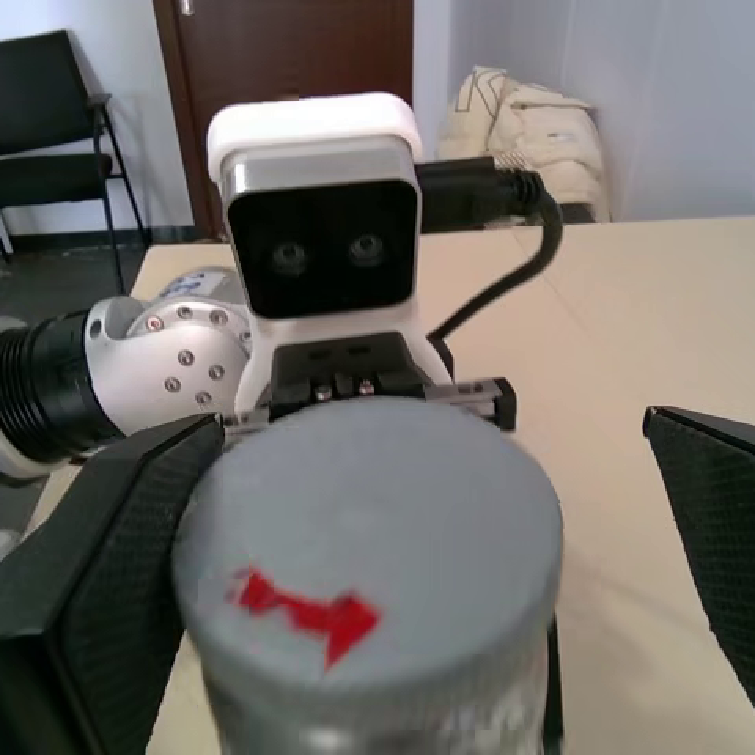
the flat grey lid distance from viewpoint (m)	0.071
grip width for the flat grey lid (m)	0.046
